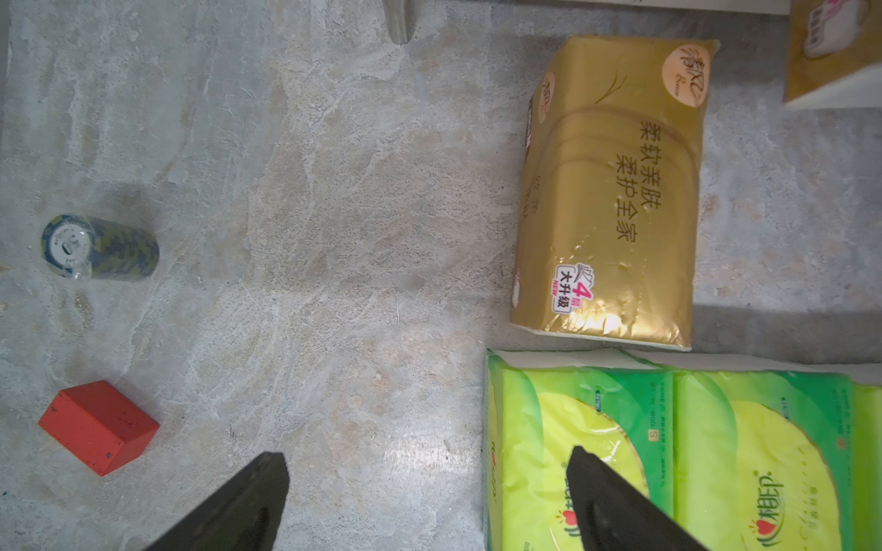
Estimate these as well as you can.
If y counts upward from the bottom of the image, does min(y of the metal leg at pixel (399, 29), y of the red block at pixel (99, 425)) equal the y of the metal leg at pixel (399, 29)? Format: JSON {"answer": "no"}
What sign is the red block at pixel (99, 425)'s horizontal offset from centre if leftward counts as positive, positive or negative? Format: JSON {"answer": "positive"}
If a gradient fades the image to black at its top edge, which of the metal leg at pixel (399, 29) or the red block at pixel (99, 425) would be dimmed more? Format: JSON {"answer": "the metal leg"}
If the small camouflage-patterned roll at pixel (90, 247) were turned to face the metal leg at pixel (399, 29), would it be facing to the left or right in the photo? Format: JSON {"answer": "right"}
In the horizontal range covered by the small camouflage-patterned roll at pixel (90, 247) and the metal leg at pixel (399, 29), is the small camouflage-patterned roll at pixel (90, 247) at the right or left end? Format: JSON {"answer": "left"}
